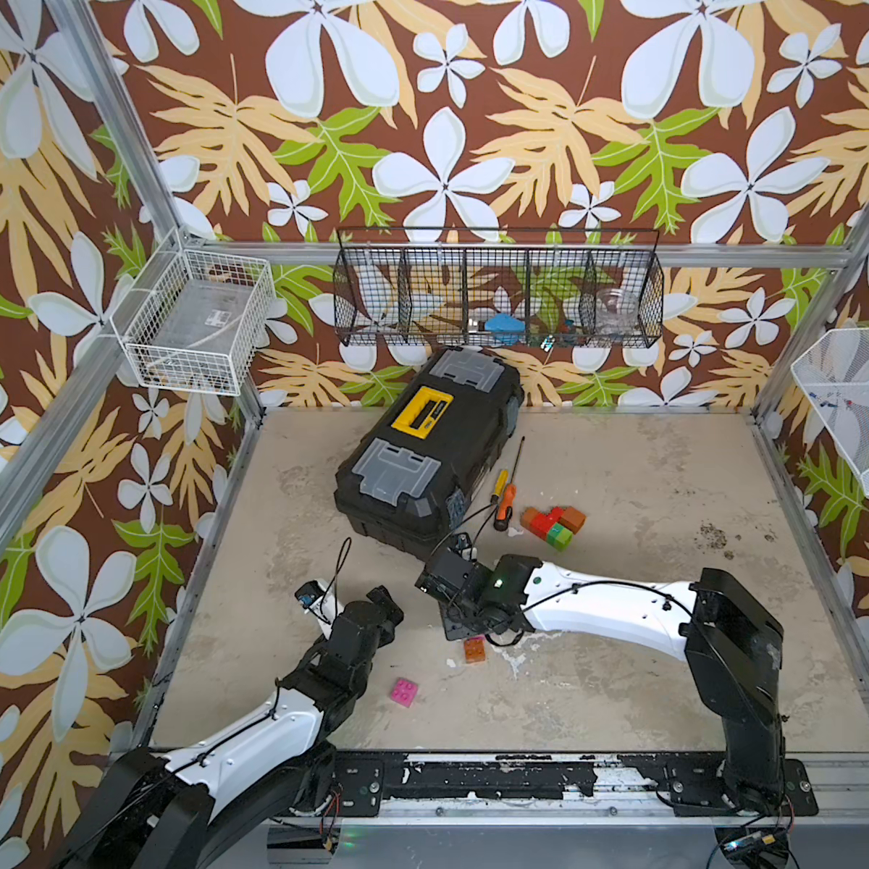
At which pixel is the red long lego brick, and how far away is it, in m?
(542, 523), 1.024 m
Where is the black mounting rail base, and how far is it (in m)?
(686, 787), 0.754 m
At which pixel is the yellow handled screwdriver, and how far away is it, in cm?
(502, 479), 109.2 cm
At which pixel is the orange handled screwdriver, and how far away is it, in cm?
(507, 500), 105.7 cm
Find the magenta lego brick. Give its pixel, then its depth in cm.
(403, 691), 82.5 cm
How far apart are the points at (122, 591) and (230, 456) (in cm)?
42.9
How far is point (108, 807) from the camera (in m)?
0.429
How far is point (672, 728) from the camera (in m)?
0.810
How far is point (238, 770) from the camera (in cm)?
49.4
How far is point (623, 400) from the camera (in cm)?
125.7
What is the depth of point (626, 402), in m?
1.260
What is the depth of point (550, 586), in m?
0.571
